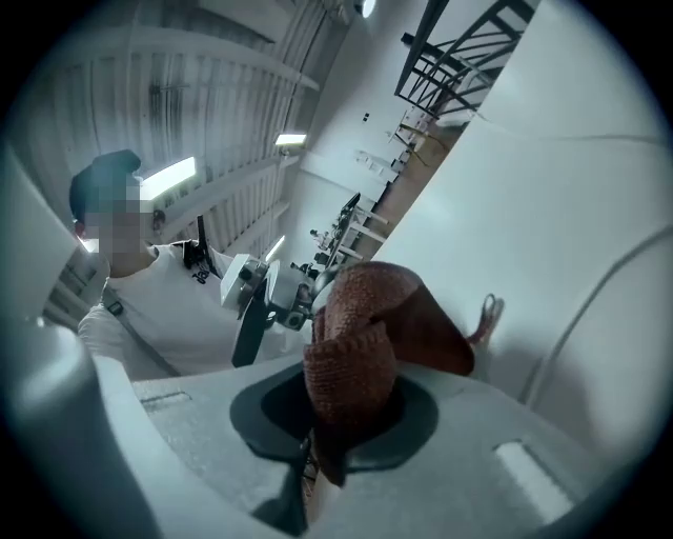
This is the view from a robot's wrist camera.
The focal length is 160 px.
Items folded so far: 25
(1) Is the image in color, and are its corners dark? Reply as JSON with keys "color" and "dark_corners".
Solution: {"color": true, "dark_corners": true}
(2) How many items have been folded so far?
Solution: So far, 25 items have been folded.
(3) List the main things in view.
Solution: Brown fabric item, person, white table, cable, ceiling lights
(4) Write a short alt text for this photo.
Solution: A fisheye view of a brown textured fabric item at a gripper above a white table, with a person in a white shirt nearby.
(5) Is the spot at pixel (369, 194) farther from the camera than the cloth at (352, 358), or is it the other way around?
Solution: The spot at pixel (369, 194).
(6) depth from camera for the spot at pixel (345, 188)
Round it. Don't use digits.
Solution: Four hundred twenty-three centimetres.
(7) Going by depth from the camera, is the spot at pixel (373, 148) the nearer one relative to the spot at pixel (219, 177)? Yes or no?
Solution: No.
